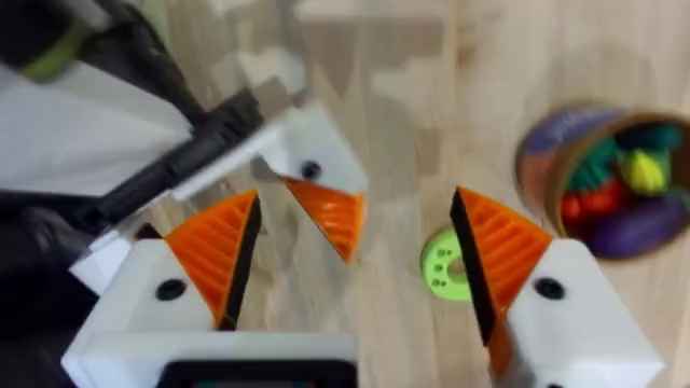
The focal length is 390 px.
Query: how about the surface at (357, 296), is it farther than 80cm from the camera
Result: nope
Query: Which of the surface at (516, 59) and the surface at (533, 216) is at the greater distance from the camera? Reply in plain English.
Result: The surface at (533, 216).
Query: Depth order question: does the surface at (366, 247) come after the surface at (521, 26) going away from the camera?
Result: yep
Query: Measured from the camera, is the surface at (455, 330) farther than the surface at (228, 87)?
Result: yep
Query: Length of the straight line joining the surface at (366, 247) and the surface at (228, 87), in centimeters? Reply in plain English.
Result: Around 21.9cm.
Query: Length of the straight line joining the surface at (521, 26) and the surface at (533, 216), in centimeters? Reply in plain English.
Result: Close to 20.1cm.
